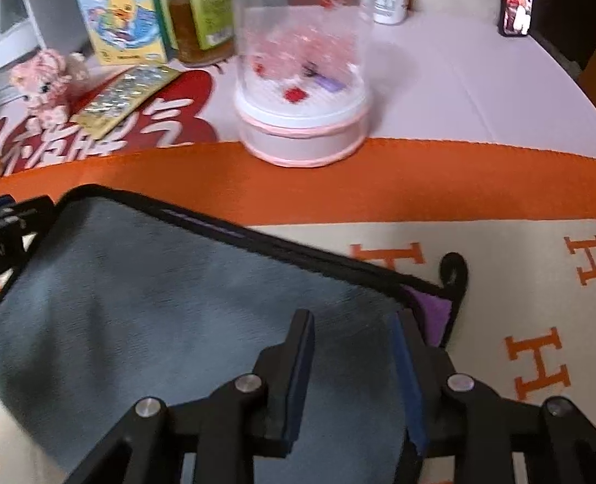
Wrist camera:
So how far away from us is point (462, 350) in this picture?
about 177 millimetres
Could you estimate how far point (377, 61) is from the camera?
about 319 millimetres
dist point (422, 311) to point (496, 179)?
about 142 millimetres
